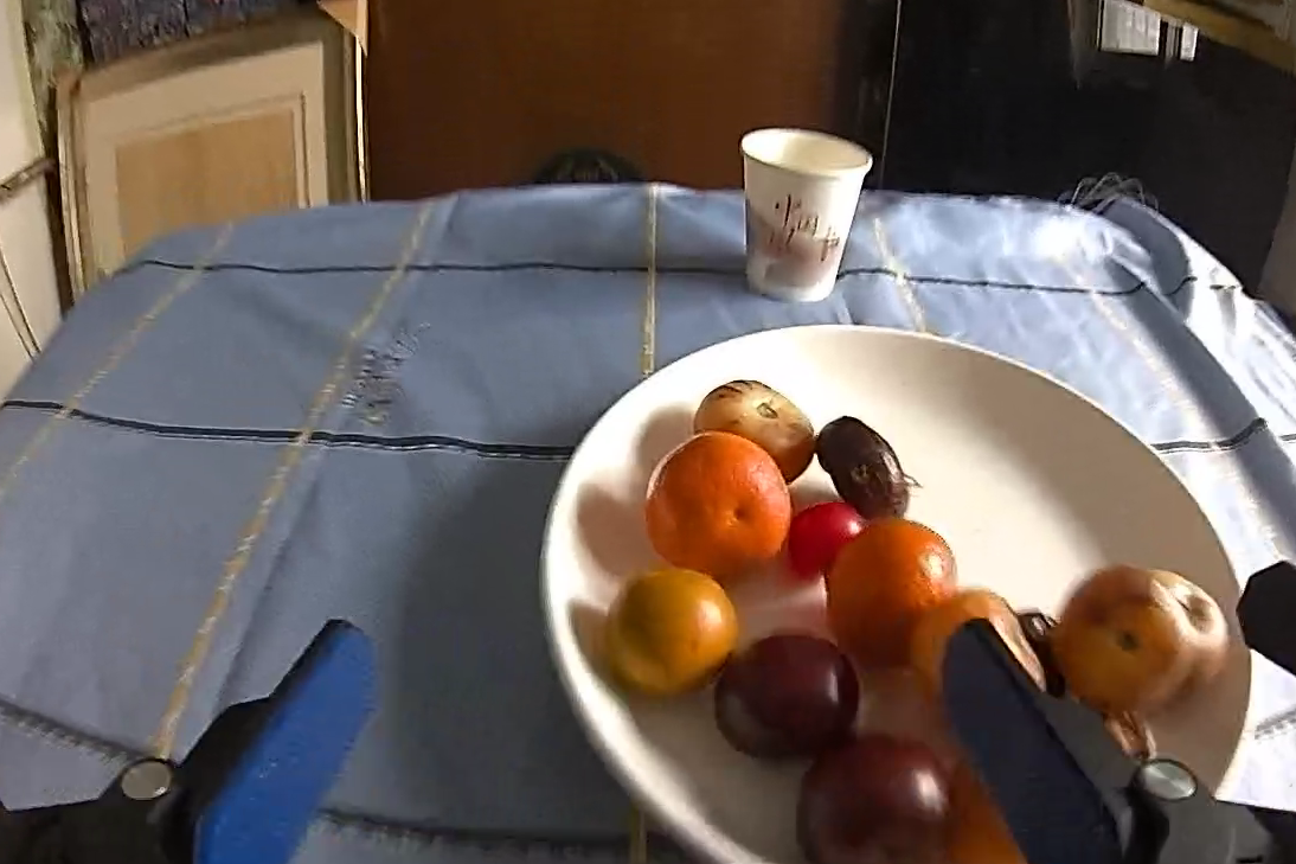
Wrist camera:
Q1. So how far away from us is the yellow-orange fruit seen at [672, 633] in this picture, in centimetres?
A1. Roughly 19.2 cm.

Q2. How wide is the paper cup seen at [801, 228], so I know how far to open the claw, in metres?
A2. Roughly 0.061 m.

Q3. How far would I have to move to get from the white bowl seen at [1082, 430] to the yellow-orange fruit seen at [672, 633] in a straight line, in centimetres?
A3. Roughly 21.4 cm.

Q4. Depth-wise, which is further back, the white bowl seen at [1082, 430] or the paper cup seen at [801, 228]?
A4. The paper cup.

